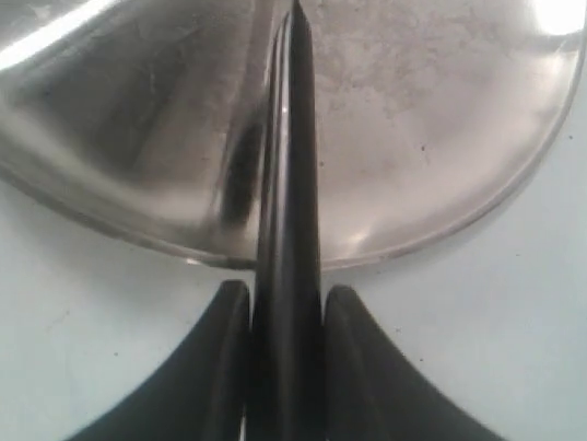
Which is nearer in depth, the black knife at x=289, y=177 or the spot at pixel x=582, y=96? the black knife at x=289, y=177
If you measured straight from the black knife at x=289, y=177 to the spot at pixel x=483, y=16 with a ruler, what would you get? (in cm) ~13.0 cm
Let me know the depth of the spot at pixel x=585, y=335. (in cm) ~19.5 cm
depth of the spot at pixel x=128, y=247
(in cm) ~15.3 cm
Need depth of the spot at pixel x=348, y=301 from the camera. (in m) ~0.110 m
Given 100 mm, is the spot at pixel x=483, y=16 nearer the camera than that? nope
